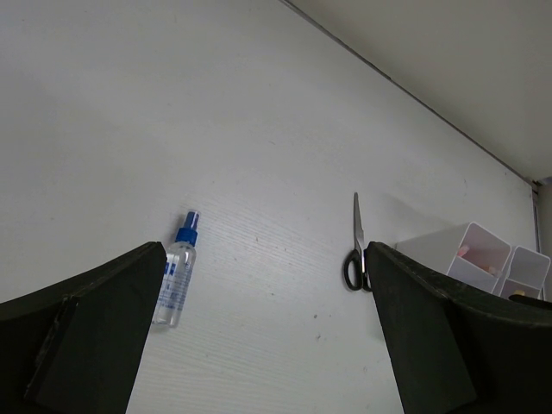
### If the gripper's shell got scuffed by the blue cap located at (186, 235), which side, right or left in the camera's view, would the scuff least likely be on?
Right

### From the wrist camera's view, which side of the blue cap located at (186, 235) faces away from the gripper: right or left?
Left

